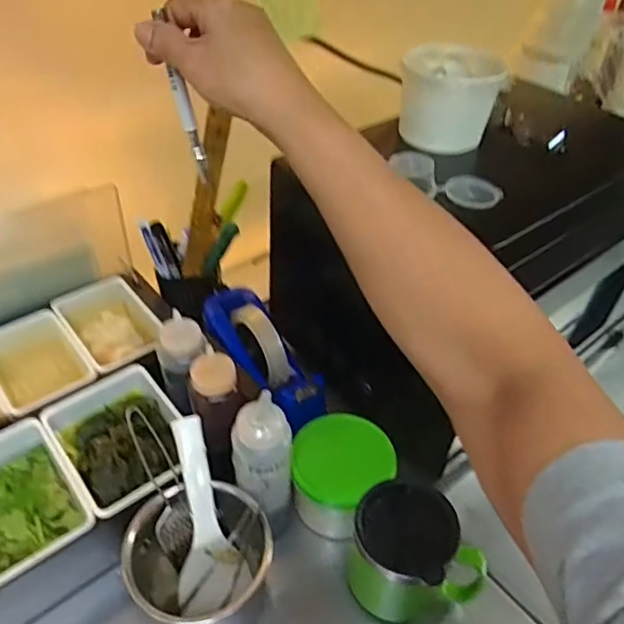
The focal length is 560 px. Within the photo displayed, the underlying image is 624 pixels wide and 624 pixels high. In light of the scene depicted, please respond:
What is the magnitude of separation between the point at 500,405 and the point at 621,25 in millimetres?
1040

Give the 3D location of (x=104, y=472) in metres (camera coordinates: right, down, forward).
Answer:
(-0.195, 0.151, 0.523)

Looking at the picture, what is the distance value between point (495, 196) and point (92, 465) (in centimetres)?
46.1

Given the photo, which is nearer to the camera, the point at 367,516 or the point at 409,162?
the point at 367,516

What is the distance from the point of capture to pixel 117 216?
27.35 inches

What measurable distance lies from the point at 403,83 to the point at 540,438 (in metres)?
0.463

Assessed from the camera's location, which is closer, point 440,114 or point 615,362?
point 440,114

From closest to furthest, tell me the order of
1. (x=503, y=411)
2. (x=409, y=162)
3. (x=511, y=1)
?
(x=503, y=411), (x=409, y=162), (x=511, y=1)

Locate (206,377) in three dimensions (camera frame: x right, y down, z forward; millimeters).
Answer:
(-97, 60, 515)

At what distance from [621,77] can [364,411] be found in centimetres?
87.1

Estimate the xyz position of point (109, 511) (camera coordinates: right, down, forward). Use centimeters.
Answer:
(-17.5, 17.2, 48.1)

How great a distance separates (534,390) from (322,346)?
0.380 m

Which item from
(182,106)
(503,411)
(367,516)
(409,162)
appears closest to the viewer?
(503,411)

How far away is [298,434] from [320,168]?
0.307 meters

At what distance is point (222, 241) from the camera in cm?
66.6

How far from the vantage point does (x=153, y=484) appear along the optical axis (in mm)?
487

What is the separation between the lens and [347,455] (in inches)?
21.64

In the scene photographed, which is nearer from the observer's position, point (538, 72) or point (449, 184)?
point (449, 184)

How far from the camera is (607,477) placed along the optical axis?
9.16 inches

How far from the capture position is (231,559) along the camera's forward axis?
18.88 inches

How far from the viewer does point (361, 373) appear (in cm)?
60.8

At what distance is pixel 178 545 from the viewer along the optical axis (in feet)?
1.591

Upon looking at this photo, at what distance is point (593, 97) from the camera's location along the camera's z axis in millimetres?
1097
